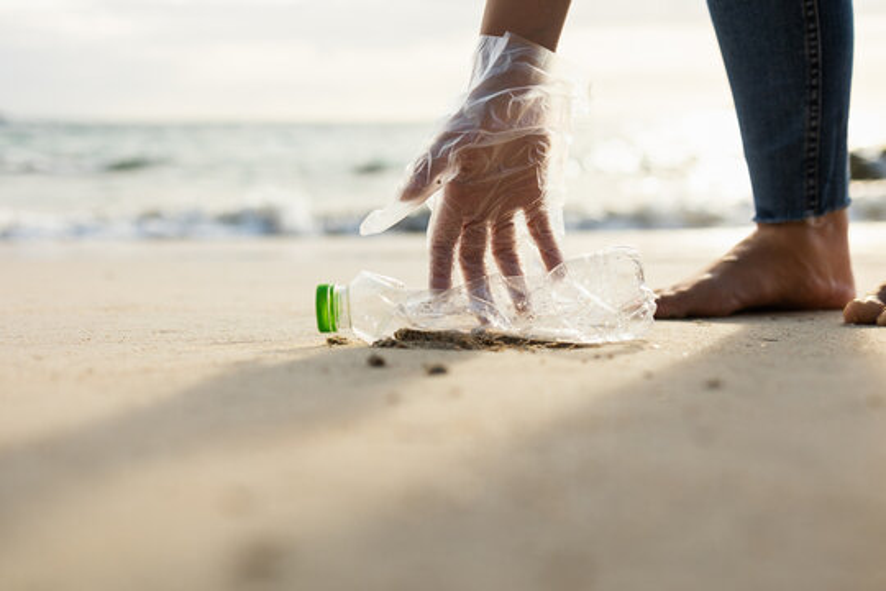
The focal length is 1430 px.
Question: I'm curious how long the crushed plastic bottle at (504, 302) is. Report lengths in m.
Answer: It measures roughly 0.211 m.

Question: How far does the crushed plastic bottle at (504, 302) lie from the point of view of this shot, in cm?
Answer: 89.3 cm, roughly.

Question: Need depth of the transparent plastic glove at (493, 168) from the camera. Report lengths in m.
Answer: The camera is 0.875 m from the transparent plastic glove at (493, 168).

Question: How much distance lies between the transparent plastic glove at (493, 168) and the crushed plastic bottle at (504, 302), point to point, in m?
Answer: They're about 0.085 m apart.

